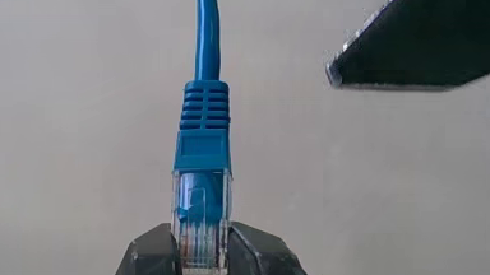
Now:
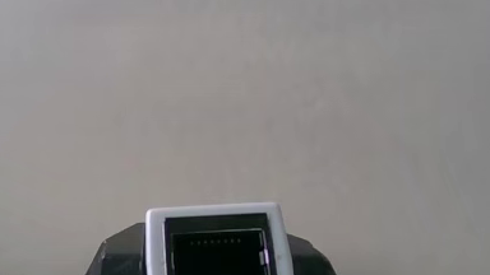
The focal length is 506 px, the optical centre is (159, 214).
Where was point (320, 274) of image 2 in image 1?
on the gripper
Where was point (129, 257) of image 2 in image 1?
on the gripper
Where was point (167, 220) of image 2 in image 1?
moved
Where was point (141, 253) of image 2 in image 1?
on the gripper
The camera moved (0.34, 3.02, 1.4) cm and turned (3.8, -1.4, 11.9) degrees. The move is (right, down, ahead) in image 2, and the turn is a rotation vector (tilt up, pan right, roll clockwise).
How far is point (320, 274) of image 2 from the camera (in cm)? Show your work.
Match in image 1: it moves with the camera, so can't triangulate
Depth ≈ 7.6 cm
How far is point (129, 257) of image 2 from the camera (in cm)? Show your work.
Match in image 1: it moves with the camera, so can't triangulate
Depth ≈ 7.9 cm
